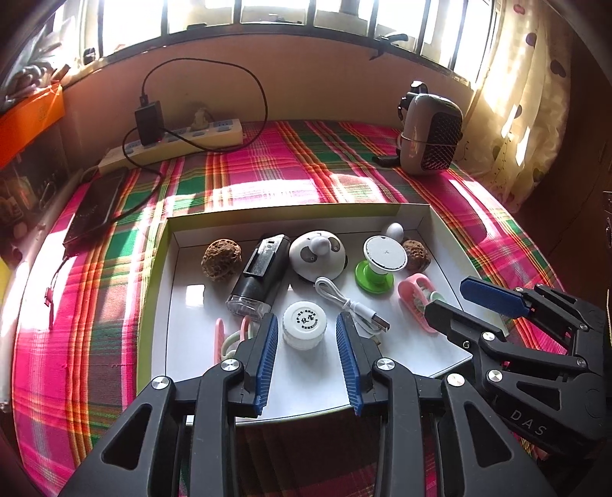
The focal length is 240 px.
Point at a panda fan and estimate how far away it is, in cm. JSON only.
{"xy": [317, 253], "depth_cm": 17.3}
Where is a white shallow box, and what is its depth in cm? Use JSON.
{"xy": [180, 306], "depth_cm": 15.3}
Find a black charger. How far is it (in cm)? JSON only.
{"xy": [150, 124], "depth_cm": 26.5}
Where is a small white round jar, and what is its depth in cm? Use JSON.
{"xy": [304, 331], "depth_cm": 13.4}
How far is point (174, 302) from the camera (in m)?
0.154
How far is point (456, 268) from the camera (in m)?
0.181
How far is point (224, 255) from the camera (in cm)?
15.5
